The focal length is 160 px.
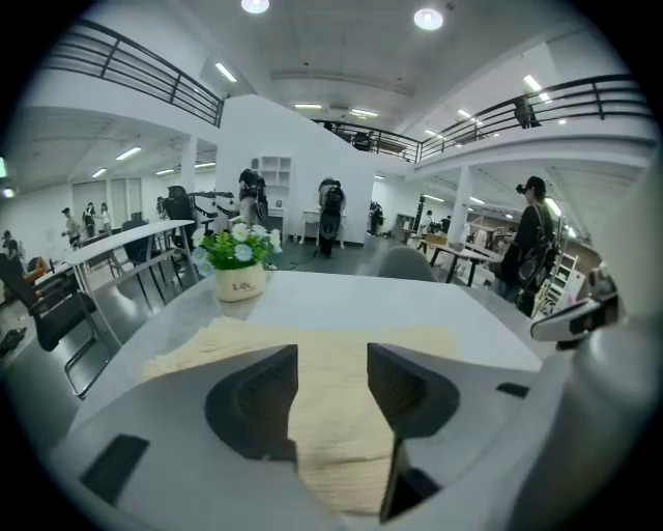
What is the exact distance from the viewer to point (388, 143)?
4285mm

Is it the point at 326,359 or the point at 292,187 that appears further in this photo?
the point at 292,187

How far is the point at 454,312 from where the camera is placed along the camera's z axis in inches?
15.12

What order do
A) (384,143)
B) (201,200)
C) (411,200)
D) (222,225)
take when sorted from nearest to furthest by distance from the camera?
(201,200)
(222,225)
(384,143)
(411,200)

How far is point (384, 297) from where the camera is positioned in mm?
431

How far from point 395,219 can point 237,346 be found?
21.356 ft

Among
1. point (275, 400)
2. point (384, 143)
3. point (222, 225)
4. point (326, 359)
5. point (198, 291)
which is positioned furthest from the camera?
point (384, 143)

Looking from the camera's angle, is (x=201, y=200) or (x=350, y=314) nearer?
(x=350, y=314)

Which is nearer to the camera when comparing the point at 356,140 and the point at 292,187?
the point at 292,187

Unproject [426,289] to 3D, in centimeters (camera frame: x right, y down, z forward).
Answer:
(32.5, 8.2, 50.2)

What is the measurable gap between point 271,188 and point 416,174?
453.3cm

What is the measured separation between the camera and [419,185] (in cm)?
527.3

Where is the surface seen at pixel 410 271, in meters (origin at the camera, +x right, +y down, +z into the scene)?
(0.413, 0.025, 0.792)

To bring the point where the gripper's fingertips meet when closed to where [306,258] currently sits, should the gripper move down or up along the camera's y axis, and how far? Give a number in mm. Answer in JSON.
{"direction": "up", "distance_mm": 190}

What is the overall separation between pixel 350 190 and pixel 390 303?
3.618 m

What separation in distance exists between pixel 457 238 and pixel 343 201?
2.567 metres

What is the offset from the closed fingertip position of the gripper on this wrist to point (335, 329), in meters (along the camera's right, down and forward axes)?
(-0.006, 0.069, 0.182)

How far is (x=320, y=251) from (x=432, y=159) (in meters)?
4.051

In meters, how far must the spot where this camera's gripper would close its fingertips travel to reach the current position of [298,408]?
0.134

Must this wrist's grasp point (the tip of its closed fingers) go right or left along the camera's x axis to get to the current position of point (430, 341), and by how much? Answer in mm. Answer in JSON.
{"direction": "right", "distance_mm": 190}

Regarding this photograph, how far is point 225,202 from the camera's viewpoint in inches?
116.10

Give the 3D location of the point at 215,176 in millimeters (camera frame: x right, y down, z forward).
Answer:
(-2924, -2230, 3023)

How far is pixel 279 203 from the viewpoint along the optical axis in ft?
10.986

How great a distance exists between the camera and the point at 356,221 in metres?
3.744

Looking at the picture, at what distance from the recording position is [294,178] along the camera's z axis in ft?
10.561

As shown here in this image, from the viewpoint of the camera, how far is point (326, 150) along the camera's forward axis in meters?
3.090

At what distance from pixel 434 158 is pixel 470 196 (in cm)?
168.6
